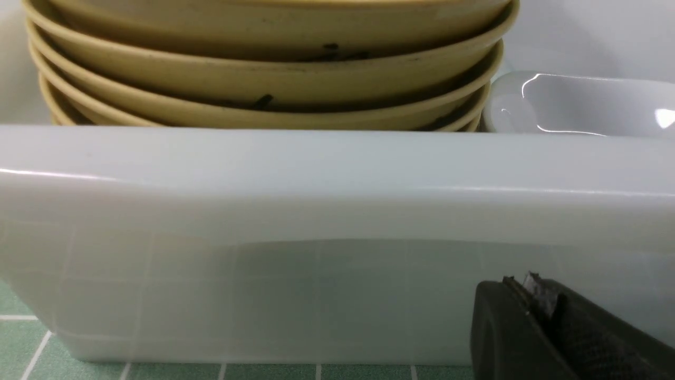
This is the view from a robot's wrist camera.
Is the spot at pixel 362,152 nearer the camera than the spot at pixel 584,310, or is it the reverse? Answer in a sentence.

Depth-wise, of the spot at pixel 362,152 and the spot at pixel 584,310, the nearer is the spot at pixel 584,310.

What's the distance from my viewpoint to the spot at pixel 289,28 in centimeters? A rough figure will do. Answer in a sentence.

The camera is separated from the spot at pixel 289,28 by 13cm.

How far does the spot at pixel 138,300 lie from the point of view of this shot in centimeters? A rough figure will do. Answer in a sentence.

The z-distance from the camera to the spot at pixel 138,300 is 18cm.

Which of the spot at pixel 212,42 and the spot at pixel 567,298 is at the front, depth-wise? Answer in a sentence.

Between the spot at pixel 212,42 and the spot at pixel 567,298, the one that comes first in depth is the spot at pixel 567,298.

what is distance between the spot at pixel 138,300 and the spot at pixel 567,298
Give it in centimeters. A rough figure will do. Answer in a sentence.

The spot at pixel 567,298 lies at a distance from the spot at pixel 138,300 of about 14cm.

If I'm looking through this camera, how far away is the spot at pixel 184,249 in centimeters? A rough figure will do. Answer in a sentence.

Seen from the camera, the spot at pixel 184,249 lies at a depth of 15cm.

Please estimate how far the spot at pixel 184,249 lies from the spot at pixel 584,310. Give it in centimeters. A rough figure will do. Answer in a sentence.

Taking depth into account, the spot at pixel 184,249 and the spot at pixel 584,310 are 11cm apart.

